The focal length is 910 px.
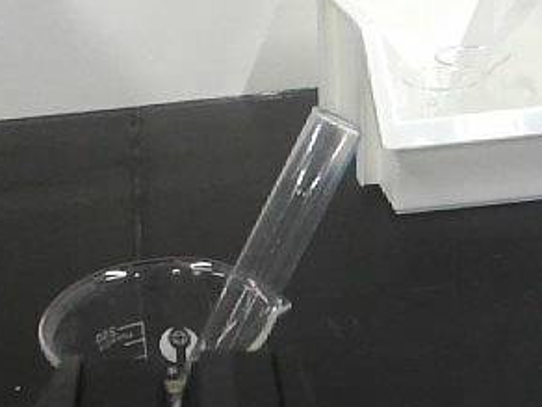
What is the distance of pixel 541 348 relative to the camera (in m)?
0.442

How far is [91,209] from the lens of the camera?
23.70 inches

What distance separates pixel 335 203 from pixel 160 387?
0.492 m

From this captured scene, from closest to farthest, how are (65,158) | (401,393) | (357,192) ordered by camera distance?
(401,393) < (357,192) < (65,158)

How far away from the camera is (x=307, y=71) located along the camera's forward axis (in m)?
0.805

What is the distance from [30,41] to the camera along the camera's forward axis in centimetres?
75.9

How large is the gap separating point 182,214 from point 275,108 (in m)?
0.205

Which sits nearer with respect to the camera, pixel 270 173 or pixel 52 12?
pixel 270 173

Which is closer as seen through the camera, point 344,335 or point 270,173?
point 344,335

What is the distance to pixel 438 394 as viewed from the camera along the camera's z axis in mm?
414

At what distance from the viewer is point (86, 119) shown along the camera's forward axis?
0.770 meters

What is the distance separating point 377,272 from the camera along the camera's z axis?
20.15 inches

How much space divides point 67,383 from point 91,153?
1.992ft

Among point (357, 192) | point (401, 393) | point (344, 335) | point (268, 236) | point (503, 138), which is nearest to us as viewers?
point (268, 236)

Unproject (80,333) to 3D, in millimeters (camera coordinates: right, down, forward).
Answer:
(-65, 45, 311)

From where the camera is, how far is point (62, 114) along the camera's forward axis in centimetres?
78.4

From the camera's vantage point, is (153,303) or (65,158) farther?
(65,158)

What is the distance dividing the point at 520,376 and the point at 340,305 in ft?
0.319

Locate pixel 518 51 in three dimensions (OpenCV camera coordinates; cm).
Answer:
(17.2, -10.6, 66.1)

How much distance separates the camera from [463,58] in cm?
72.8

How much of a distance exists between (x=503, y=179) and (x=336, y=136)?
30.0 cm

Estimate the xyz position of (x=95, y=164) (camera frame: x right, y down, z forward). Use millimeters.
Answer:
(-131, -29, 675)

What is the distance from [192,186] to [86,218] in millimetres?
80
